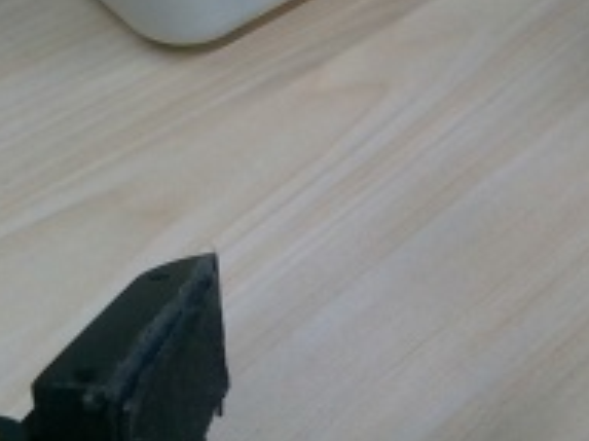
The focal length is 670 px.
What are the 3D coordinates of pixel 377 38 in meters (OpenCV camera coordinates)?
(0.030, -0.063, 0.233)

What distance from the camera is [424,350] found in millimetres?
166

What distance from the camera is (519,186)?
0.633 ft

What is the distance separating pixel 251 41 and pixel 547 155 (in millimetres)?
106

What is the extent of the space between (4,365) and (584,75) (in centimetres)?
19.4

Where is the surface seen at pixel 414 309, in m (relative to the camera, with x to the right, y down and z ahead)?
(0.032, 0.024, 0.172)

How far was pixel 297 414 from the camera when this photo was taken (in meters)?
0.159

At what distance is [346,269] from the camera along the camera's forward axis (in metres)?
0.181

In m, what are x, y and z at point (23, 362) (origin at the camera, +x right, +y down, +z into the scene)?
(-0.065, 0.035, 0.172)

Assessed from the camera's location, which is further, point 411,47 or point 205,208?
point 411,47

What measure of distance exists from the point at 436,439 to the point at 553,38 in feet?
0.497

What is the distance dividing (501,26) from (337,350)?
13.7 cm

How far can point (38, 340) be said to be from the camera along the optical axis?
17.5 centimetres

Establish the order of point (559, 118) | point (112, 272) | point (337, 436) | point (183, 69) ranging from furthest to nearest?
point (183, 69), point (559, 118), point (112, 272), point (337, 436)

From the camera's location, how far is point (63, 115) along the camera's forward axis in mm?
220

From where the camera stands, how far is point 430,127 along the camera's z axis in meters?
0.208

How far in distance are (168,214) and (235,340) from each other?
0.045 meters

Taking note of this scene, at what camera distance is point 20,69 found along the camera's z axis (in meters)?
0.233

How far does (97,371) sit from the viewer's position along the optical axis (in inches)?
2.77

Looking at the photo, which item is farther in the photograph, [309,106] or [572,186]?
[309,106]

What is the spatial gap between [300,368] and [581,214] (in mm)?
93

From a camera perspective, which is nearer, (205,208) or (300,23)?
(205,208)

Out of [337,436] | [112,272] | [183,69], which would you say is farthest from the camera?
[183,69]
